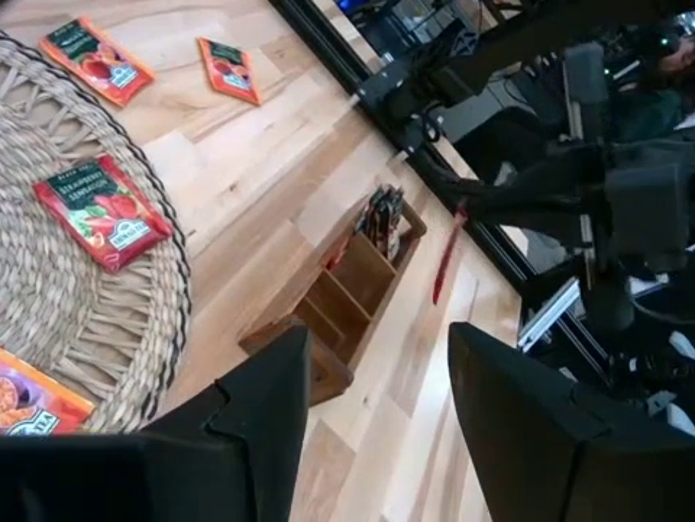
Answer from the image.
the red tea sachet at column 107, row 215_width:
75 mm.
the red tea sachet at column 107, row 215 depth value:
327 mm.
